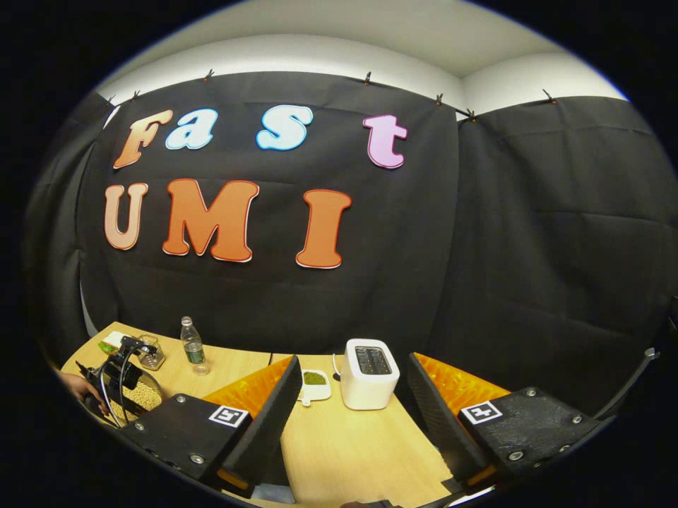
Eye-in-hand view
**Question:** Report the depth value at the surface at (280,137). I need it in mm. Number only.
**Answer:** 602

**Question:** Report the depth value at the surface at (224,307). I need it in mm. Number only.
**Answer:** 644

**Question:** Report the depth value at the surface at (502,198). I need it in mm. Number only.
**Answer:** 601

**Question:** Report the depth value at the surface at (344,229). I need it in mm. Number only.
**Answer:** 682

